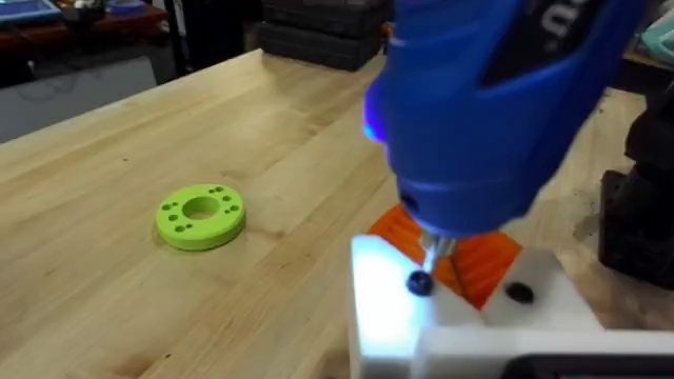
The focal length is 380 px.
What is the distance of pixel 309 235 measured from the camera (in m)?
0.405

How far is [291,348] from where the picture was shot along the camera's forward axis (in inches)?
11.91

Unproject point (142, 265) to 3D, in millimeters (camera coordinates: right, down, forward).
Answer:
(-179, 68, 359)

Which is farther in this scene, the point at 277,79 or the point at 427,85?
the point at 277,79

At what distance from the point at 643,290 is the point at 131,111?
0.695 m

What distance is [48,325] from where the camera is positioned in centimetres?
30.5

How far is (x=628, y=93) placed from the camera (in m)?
0.795

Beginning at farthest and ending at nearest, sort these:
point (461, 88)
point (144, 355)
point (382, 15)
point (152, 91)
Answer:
point (382, 15) → point (152, 91) → point (144, 355) → point (461, 88)

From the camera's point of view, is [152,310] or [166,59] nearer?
[152,310]

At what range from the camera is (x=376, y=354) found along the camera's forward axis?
3.92 inches

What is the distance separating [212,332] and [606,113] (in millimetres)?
768

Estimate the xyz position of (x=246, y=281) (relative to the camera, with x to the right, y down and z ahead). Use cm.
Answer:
(-8.0, 8.1, 35.2)

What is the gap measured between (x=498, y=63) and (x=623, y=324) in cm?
38.3

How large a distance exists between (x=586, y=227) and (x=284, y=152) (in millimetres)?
384

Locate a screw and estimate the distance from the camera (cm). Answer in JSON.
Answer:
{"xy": [419, 282], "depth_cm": 11.8}

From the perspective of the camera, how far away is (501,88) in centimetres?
6.9

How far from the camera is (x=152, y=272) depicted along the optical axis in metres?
0.355

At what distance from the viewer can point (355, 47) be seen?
0.759 m
